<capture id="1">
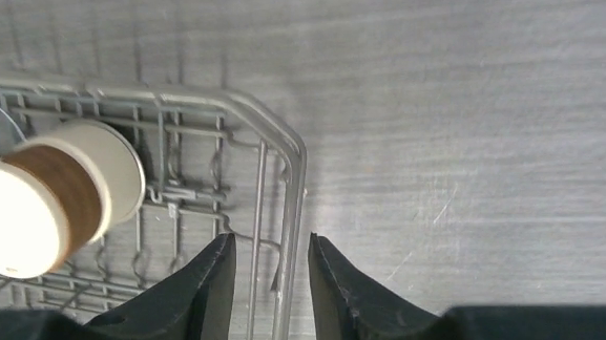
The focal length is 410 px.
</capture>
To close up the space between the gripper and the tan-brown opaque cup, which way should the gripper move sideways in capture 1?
left
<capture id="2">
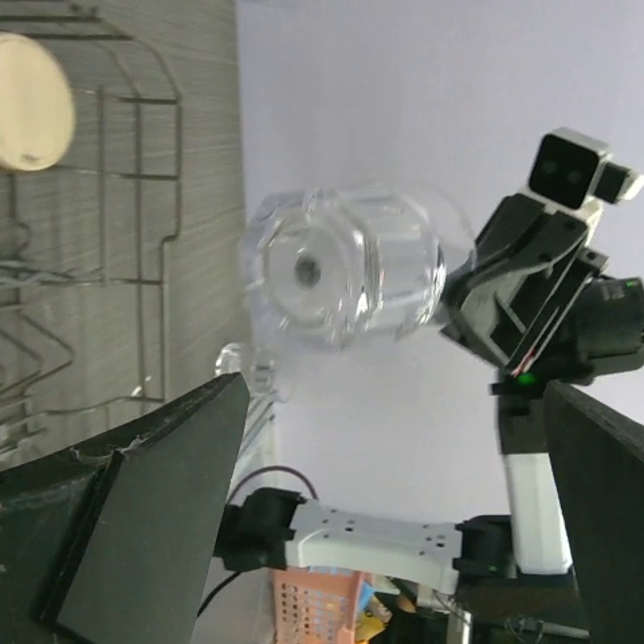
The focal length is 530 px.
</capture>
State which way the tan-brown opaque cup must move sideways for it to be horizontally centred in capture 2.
right
